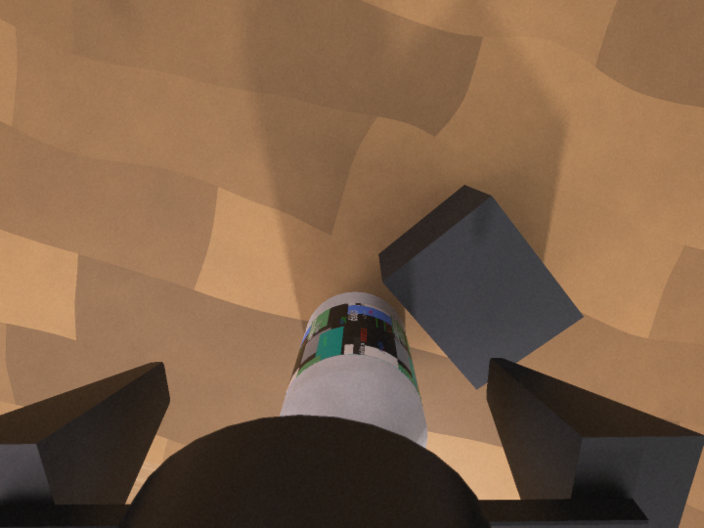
Operator: gripper has to go left to reach the block? Write 1 for yes and 0 for no.
Robot: 0
Operator: how much distance between gripper fingers and the bottle
(Unit: millimeters) Just the number.
Robot: 12
Operator: What translation, sideways and vertical only, points the jaws at the surface at (498, 497)? (Unit: millimeters) Just the number. Use signs: + is right and up.
Robot: +92, -120
Operator: Distance from the end of the fingers to the surface at (645, 276), please. (Unit: millimeters) Just the number.
Robot: 164
Operator: Is the surface at (108, 318) at a distance of less than 260 mm from the tips of the gripper fingers? Write 1 for yes and 0 for no.
Robot: 1
Operator: In the picture from the camera on the wrist, what's the up/down difference between the block and the gripper's direction line? (Unit: millimeters) Just the number. Count up as positive.
Robot: +24
Operator: how far till the fingertips are even with the block
(Unit: millimeters) Just the number.
Robot: 27
